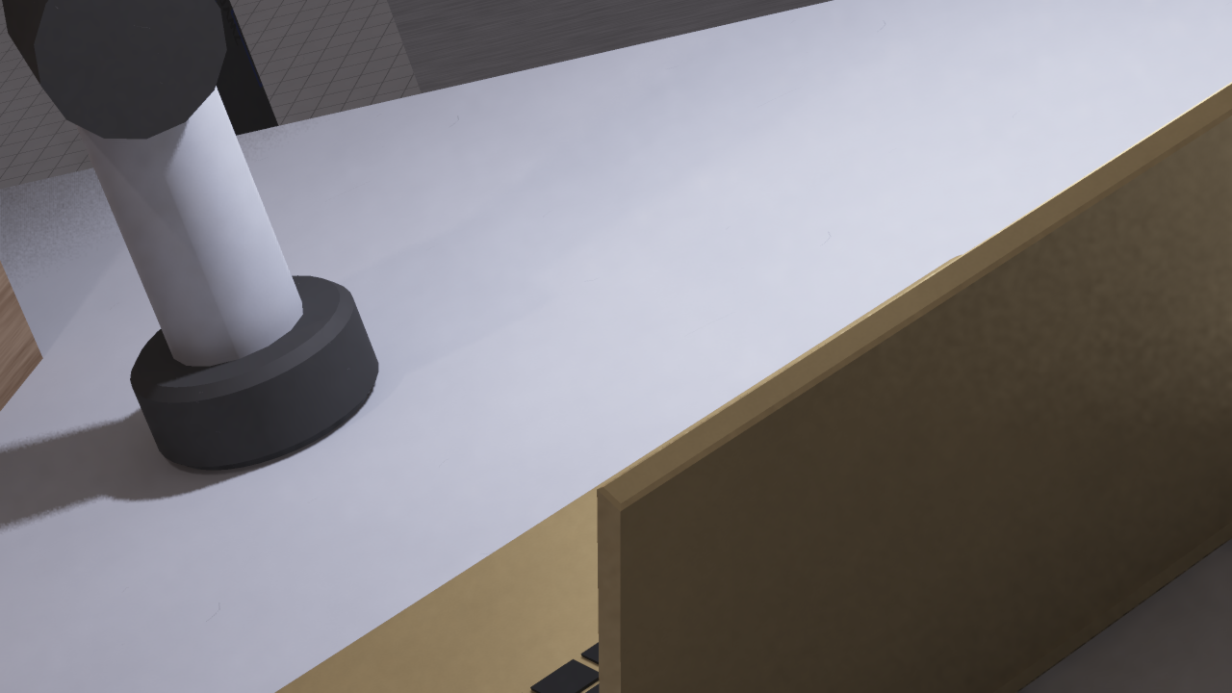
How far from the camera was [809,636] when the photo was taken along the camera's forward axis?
2.811ft

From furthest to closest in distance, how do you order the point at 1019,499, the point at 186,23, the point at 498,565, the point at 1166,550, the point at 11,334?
the point at 11,334 → the point at 186,23 → the point at 498,565 → the point at 1166,550 → the point at 1019,499

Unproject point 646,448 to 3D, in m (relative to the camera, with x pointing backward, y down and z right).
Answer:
(-1.158, 0.034, 0.010)

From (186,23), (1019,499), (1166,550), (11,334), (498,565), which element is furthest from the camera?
(11,334)

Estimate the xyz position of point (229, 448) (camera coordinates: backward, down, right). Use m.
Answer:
(-1.234, 0.036, -0.137)

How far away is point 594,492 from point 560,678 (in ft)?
0.359

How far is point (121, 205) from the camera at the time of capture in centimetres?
121.8

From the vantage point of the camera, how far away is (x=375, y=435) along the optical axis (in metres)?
1.231

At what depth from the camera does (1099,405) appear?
34.90 inches

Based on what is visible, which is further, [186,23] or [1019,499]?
[186,23]

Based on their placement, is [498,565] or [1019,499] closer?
[1019,499]

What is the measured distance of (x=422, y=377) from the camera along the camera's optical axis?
126.1 centimetres

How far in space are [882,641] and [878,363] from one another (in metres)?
0.116

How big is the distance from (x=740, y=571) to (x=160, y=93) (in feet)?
1.436

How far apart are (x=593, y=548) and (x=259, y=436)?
19.2 cm

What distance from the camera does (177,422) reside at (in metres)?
1.237

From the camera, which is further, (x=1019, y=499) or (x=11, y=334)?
(x=11, y=334)

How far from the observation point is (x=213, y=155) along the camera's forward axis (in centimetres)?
121.3

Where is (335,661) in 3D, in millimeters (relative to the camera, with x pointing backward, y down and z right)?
(-1072, 97, -86)

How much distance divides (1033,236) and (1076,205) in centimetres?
1.5

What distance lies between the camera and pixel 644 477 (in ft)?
2.502

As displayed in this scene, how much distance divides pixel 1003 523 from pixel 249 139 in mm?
705

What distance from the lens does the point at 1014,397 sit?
2.794 feet
